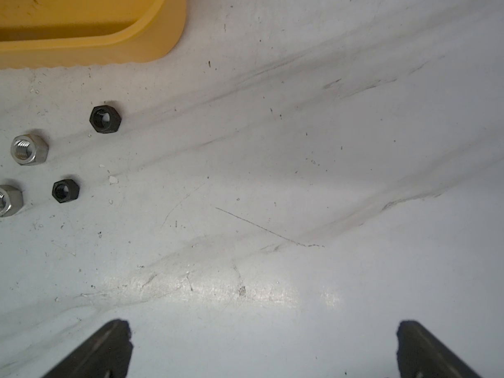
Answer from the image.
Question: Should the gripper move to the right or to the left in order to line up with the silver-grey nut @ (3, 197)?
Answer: left

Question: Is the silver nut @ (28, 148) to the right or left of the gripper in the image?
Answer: left

